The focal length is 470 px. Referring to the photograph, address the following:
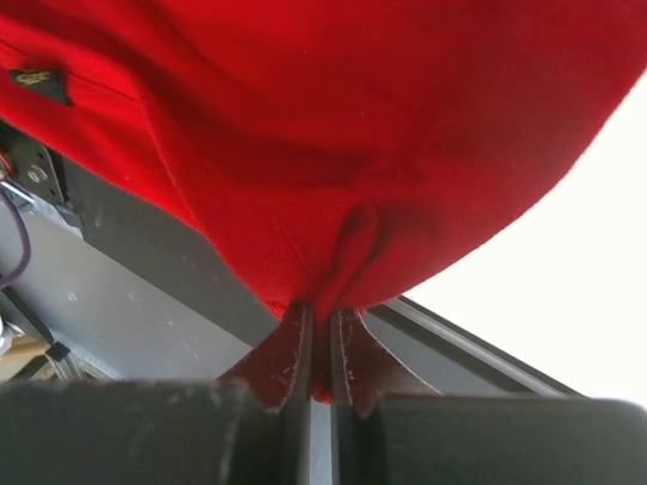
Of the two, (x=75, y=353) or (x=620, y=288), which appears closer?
(x=620, y=288)

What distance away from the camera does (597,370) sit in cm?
24.3

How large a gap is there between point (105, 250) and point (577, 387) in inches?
14.85

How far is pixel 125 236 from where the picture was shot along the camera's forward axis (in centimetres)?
36.3

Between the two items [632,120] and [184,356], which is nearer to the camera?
[632,120]

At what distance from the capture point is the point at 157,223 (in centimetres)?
32.8

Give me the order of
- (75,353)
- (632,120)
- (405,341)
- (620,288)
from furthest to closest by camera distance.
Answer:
1. (75,353)
2. (405,341)
3. (620,288)
4. (632,120)

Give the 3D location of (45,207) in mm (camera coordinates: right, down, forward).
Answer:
(-249, -31, 401)

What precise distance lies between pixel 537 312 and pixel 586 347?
0.109ft

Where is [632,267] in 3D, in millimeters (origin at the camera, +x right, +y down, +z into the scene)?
(136, 11, 196)

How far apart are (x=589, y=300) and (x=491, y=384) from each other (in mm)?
98

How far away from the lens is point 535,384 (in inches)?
10.66

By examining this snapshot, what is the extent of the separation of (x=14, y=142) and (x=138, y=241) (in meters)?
0.12

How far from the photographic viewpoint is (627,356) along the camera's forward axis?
22.9 centimetres

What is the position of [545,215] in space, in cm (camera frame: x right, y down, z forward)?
(9.7, -1.2, 19.8)

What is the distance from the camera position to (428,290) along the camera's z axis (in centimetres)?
25.8

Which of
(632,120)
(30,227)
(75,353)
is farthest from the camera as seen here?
(75,353)

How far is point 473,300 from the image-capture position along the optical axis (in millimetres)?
248

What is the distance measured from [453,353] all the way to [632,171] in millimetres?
155

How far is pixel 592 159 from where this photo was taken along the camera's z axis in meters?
0.17

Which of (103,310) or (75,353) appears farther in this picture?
(75,353)

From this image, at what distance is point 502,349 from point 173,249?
24.0 cm

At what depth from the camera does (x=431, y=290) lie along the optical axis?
0.841 ft
